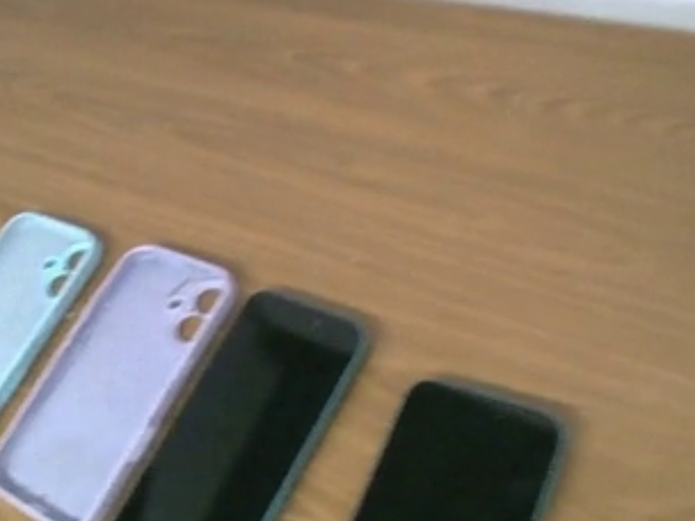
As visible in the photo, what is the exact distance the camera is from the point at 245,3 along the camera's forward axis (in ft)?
1.93

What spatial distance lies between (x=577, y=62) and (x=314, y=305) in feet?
0.61

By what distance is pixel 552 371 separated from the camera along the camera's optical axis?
38.9 centimetres

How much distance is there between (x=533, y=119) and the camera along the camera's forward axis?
46.5 cm

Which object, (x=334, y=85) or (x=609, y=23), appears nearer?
(x=609, y=23)

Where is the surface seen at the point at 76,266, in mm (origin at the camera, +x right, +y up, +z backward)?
(-156, -3, -504)

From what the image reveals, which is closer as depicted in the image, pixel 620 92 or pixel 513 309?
pixel 513 309

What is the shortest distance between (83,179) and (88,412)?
0.17 m

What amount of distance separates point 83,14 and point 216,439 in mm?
374

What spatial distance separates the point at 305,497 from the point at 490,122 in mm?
214

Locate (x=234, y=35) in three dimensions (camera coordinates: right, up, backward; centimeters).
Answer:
(-7.4, 14.5, -57.4)

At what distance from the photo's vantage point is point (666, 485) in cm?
35.1

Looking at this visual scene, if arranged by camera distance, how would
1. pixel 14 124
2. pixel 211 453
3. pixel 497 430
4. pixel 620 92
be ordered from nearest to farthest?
pixel 497 430
pixel 211 453
pixel 620 92
pixel 14 124

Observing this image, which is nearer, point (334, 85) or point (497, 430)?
point (497, 430)

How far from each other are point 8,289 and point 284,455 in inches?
8.59

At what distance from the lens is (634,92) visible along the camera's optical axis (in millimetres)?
456

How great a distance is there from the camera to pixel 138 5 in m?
0.62

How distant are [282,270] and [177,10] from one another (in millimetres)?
246

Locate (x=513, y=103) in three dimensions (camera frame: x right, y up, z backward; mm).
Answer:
(84, 81, -475)

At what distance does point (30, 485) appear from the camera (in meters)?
0.43

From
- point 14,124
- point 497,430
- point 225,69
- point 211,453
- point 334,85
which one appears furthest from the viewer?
point 14,124

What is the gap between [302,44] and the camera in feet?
1.80

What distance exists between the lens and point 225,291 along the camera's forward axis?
456mm
